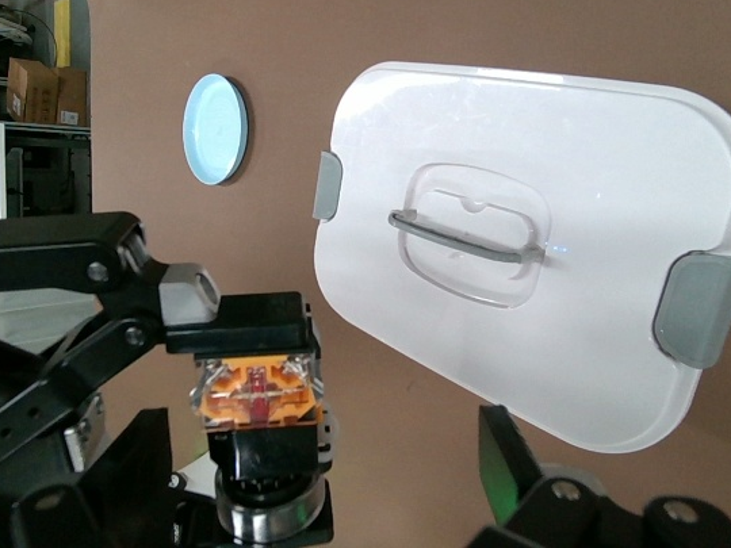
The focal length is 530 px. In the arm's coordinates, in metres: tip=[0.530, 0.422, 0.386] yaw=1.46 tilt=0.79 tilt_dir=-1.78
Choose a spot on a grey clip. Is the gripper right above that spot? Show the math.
Grey clip: pixel (705, 283)
Going straight down, the gripper lands at: (599, 304)
Gap right in the picture ≈ 0.057 m
Gap up in the picture ≈ 0.019 m
Picture right, in the arm's axes = (cos(yaw), sin(yaw)) = (cos(1.46), sin(1.46)) = (0.111, 0.994)
Picture up, in the arm's axes = (-sin(yaw), cos(yaw)) = (-0.994, 0.111)
Move = gap right · picture right + gap up · picture up = 0.057 · (0.111, 0.994) + 0.019 · (-0.994, 0.111) = (-0.013, 0.059) m
New position = tip + move = (0.530, 0.422) + (-0.013, 0.059) = (0.517, 0.481) m
Distance to move = √((-0.013)² + 0.059²) = 0.060 m
Lined up (within 0.02 m)? 0.060 ≥ 0.02, so no
